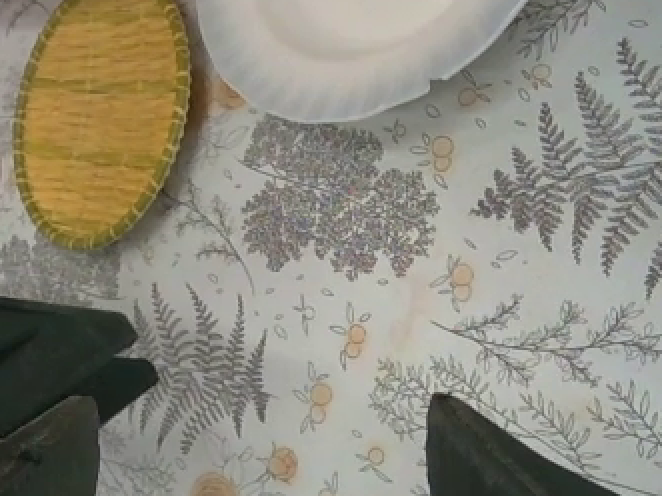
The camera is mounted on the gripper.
How far does the woven plate seen at (103, 107) sit from pixel (291, 43)?
18.0 cm
How far are pixel (249, 273) and pixel (387, 475) from each other?
13.4 cm
Is the woven plate seen at (103, 107) at a shallower depth than pixel (387, 475)? (Y/N)
N
